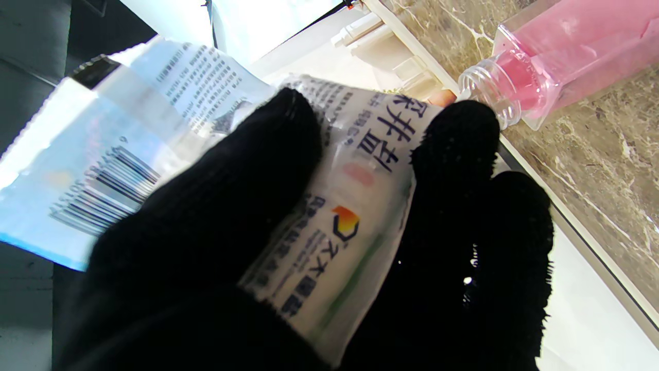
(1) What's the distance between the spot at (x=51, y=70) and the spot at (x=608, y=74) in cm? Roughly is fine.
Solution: ~307 centimeters
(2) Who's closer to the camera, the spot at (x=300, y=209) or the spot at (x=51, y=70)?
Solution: the spot at (x=300, y=209)
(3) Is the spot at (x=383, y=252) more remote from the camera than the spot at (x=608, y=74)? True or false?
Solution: false
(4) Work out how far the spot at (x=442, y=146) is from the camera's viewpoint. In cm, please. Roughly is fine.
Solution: ~7 centimeters
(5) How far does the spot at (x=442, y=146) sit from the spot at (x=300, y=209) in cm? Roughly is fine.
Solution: ~4 centimeters
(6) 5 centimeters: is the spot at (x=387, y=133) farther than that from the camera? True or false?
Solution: true
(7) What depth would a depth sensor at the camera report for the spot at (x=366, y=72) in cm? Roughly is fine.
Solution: ~85 centimeters
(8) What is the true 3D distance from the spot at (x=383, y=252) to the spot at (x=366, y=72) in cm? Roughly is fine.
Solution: ~86 centimeters
